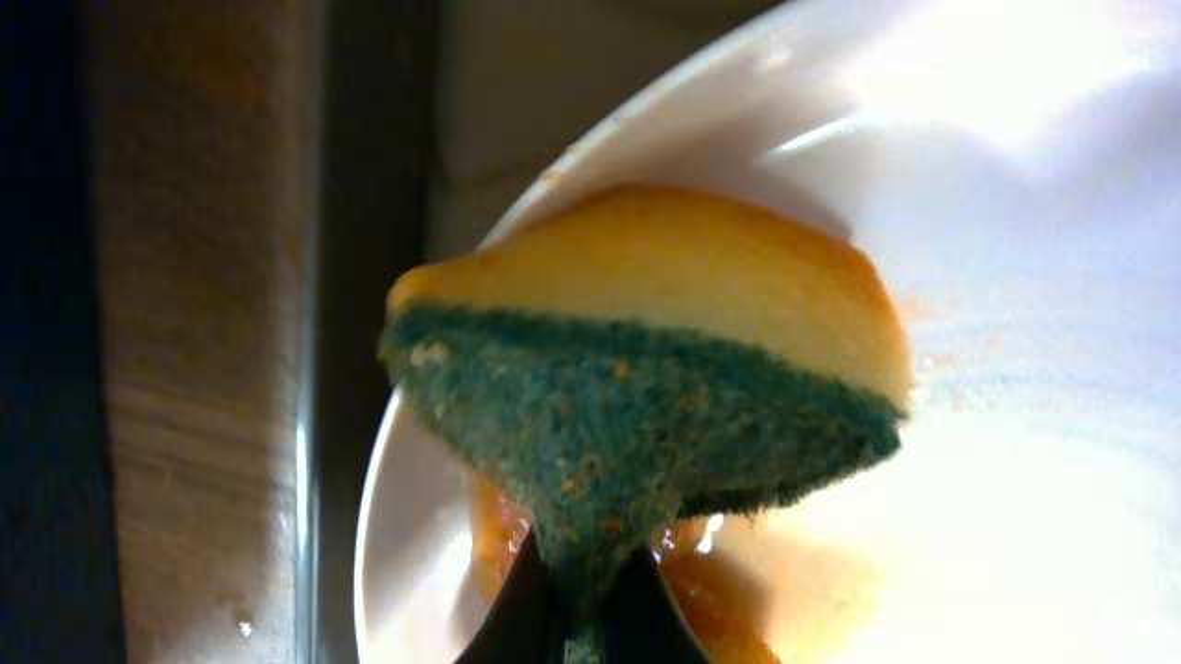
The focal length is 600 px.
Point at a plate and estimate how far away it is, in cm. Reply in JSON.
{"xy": [953, 128], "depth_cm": 7.3}
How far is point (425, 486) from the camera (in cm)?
9.8
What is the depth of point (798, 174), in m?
0.078
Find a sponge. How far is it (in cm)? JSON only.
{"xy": [650, 360], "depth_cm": 6.5}
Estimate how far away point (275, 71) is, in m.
0.094
